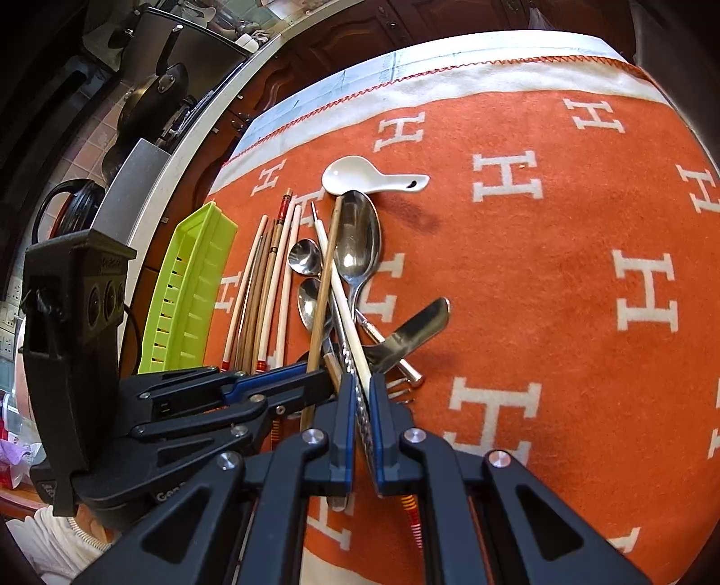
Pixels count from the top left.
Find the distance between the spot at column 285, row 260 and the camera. 228 mm
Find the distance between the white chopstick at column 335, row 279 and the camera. 170 mm
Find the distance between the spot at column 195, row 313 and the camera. 252 mm
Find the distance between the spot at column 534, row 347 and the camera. 115 mm
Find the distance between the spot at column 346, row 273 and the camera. 175 mm
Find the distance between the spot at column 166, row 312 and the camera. 307 mm
